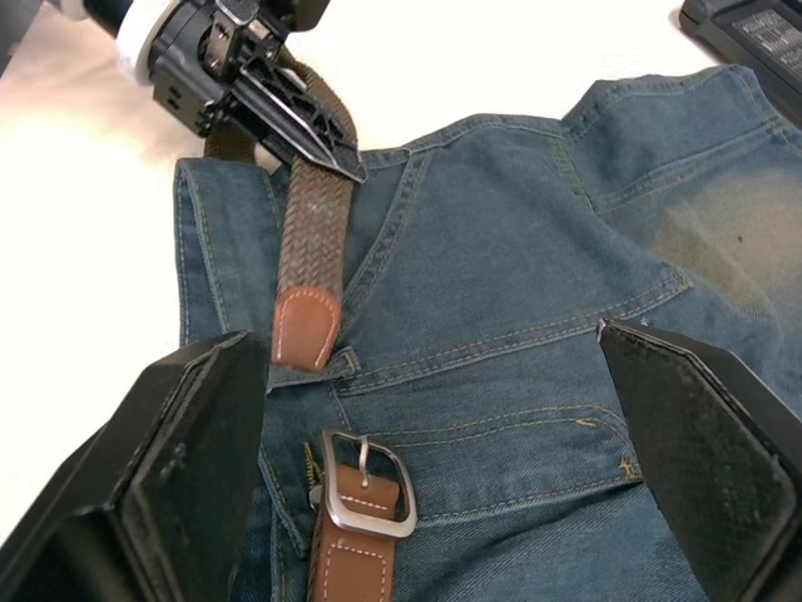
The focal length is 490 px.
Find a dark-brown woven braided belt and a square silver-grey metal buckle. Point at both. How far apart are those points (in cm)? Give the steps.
Dark-brown woven braided belt: at (311, 231), depth: about 23.9 cm
Square silver-grey metal buckle: at (365, 483), depth: about 19.1 cm
Difference across the image: about 10.9 cm
Depth difference = 23.9 - 19.1 = 4.8 cm
Straight-line distance = sqrt(difference across the image^2 + depth difference^2) = sqrt(10.9^2 + 4.8^2) = 11.9 cm
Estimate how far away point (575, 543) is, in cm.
21.4
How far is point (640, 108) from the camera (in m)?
0.347
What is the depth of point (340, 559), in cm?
17.2
